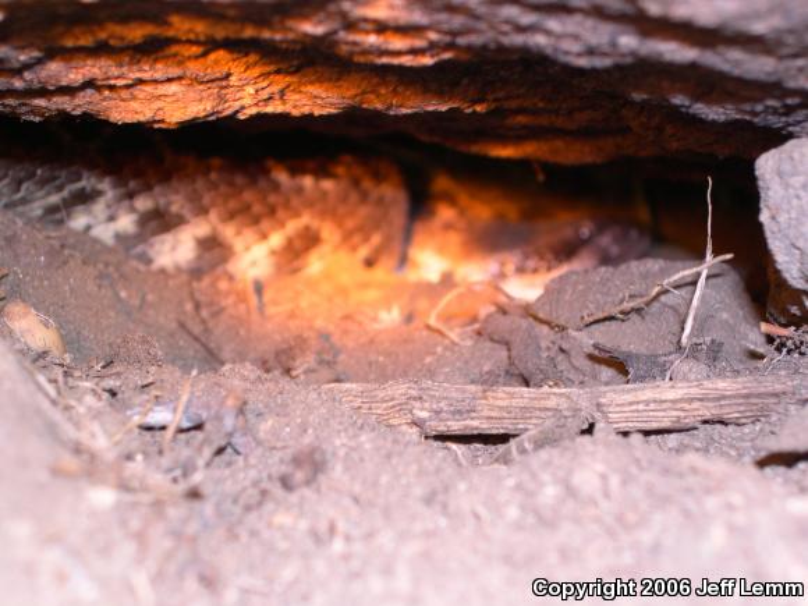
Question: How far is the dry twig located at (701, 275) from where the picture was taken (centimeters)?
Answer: 25

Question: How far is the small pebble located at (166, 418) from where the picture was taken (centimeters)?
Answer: 21

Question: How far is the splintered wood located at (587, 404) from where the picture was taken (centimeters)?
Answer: 23

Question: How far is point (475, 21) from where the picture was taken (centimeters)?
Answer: 20

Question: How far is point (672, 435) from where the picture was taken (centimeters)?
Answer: 23

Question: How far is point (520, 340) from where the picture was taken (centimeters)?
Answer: 27

